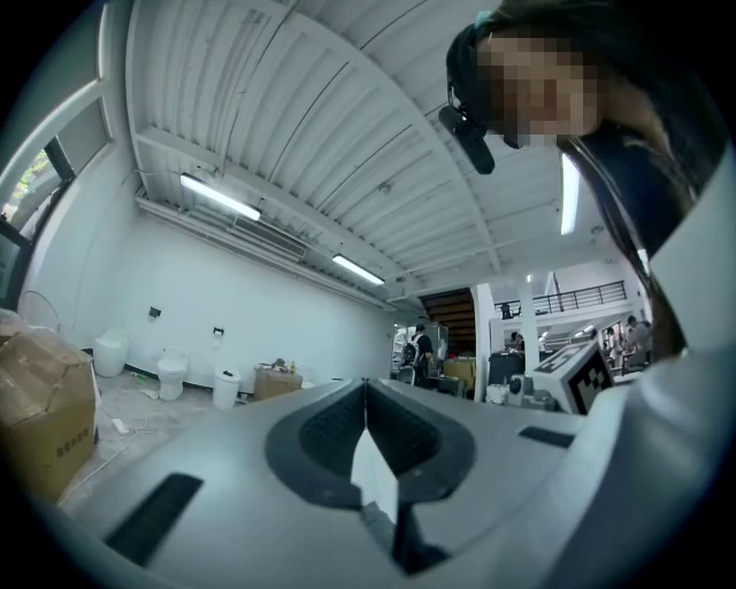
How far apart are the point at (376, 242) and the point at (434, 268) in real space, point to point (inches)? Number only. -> 52.7
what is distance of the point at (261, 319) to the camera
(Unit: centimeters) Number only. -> 287.7
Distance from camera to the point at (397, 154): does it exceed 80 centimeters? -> Yes
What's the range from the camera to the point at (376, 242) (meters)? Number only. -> 2.719
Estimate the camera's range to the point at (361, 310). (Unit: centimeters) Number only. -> 459.0
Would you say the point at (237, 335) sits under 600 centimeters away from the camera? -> Yes
